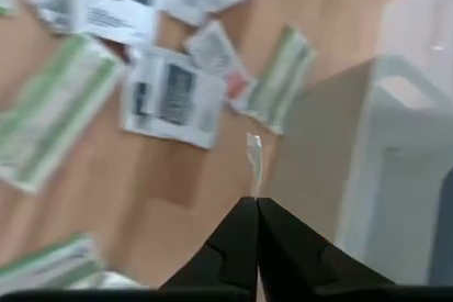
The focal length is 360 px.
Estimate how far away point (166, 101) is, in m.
0.216
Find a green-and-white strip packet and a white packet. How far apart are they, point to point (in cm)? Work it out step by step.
Green-and-white strip packet: at (20, 149), depth ≈ 17.5 cm
White packet: at (173, 93), depth ≈ 21.9 cm
Offset across the image ≈ 7.8 cm
Depth offset = 21.9 - 17.5 = 4.4 cm
Total distance = sqrt(offset across the image^2 + depth offset^2) = sqrt(7.8^2 + 4.4^2) = 9.0 cm
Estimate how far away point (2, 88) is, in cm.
17.4
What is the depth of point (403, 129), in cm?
30.6
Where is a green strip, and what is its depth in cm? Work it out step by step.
Pixel: (101, 77)
Edge pixels: (19, 179), (115, 60)
Span in pixels = sqrt((115 - 19)^2 + (179 - 60)^2) = 153 px
Actual span ≈ 8.0 cm
Distance from the camera = focal length * actual span / span in pixels = 360 * 8.0 / 153 = 18.8 cm
